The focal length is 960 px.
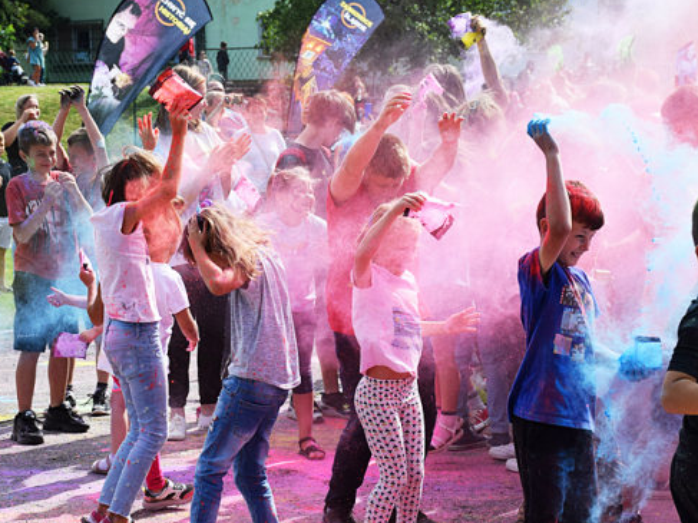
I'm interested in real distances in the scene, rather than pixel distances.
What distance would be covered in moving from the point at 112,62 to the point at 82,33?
38.8m

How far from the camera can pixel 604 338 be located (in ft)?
14.6

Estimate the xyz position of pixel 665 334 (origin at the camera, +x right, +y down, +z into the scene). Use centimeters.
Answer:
(139, 32, 418)

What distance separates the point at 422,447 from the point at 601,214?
1.26 m

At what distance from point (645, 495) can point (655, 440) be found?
382 mm

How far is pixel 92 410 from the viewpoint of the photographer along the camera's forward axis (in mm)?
6528

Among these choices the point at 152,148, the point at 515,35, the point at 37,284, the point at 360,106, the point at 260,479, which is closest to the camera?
the point at 260,479

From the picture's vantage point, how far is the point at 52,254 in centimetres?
601

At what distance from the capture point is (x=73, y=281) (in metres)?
6.13

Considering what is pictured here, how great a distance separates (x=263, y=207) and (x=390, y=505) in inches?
112

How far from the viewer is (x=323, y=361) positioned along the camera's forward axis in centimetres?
679

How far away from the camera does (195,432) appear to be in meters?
6.09

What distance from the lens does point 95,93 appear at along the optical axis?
823cm

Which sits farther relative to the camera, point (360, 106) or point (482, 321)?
point (360, 106)

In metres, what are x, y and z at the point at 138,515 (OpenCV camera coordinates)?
(-1.04, 1.26, 4.68)

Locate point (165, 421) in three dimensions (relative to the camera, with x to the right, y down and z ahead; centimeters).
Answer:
(-82, 72, 424)

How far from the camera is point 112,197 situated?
441 centimetres

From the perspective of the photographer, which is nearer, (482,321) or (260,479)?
(260,479)

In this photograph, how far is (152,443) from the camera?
13.5 feet

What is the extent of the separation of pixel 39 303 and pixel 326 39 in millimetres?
4663

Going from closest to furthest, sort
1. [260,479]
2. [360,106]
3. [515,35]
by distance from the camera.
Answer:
[260,479] < [360,106] < [515,35]

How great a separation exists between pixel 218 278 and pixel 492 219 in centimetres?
233

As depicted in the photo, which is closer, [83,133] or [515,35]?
[83,133]
